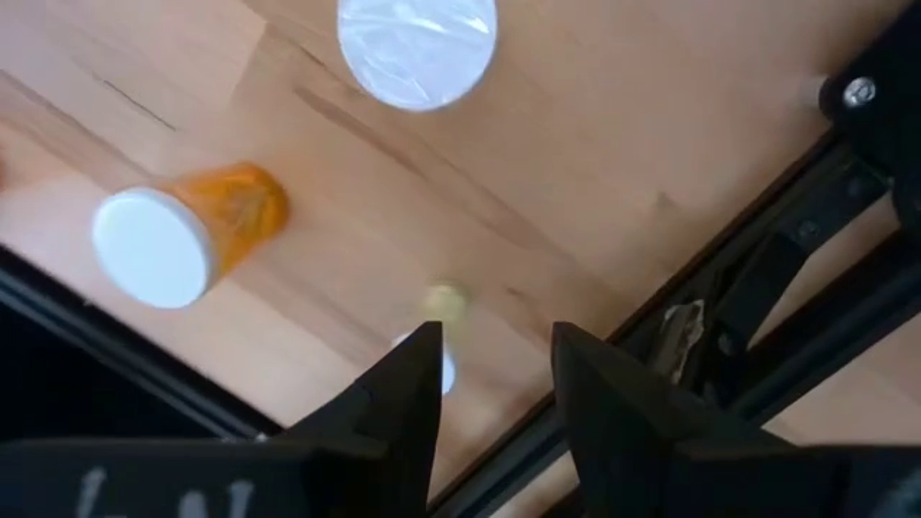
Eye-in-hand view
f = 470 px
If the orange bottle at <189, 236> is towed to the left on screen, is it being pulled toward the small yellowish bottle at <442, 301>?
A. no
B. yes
A
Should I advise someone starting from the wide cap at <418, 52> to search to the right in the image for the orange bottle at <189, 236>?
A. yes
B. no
B
